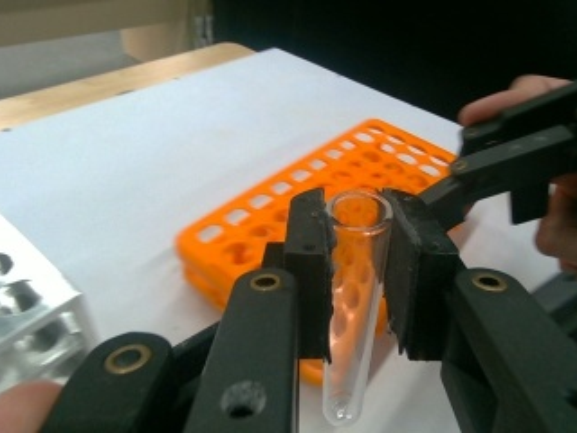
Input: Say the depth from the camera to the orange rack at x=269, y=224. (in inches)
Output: 10.1 inches
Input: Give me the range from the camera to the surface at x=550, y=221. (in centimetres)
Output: 18.7 centimetres
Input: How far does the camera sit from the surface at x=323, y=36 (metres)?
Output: 1.268 metres
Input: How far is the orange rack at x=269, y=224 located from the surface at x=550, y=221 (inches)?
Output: 6.3 inches
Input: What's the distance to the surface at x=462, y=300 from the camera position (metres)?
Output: 0.068 metres
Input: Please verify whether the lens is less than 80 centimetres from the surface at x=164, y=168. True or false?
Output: true
